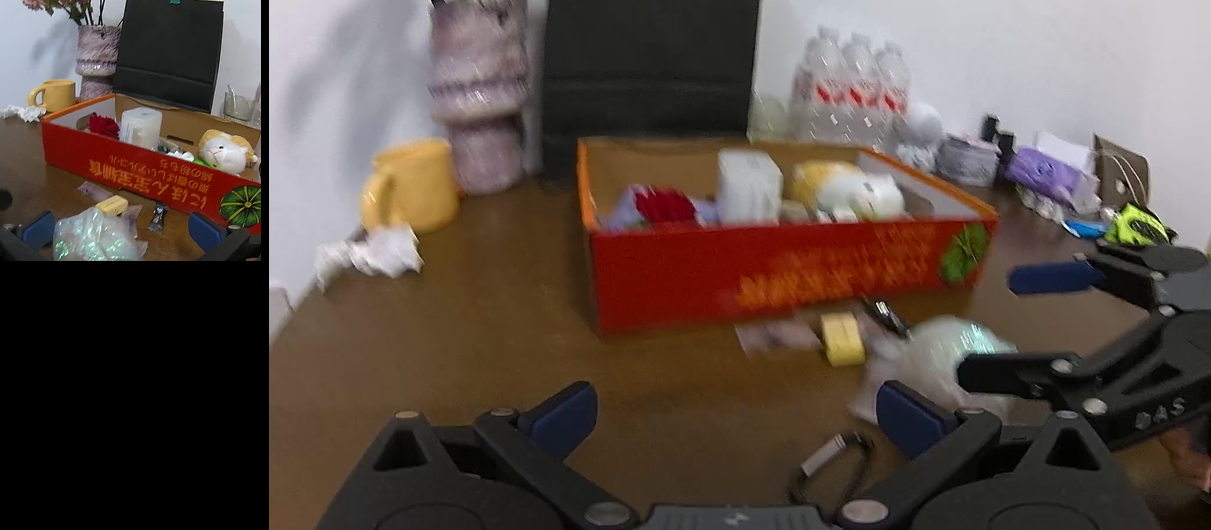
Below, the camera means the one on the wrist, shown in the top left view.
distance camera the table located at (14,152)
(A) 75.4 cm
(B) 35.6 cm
B
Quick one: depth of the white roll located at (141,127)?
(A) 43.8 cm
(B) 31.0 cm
B
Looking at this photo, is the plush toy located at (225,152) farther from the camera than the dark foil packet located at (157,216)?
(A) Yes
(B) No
A
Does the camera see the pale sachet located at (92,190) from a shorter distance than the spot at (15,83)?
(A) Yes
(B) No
A
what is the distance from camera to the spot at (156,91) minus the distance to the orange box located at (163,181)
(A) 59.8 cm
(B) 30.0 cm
B
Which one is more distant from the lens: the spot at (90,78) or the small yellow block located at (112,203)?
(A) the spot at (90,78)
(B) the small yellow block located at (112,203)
A
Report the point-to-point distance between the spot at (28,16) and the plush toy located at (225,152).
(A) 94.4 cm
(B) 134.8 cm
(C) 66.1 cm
A
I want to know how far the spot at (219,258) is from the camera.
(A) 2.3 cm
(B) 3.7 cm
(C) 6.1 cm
C
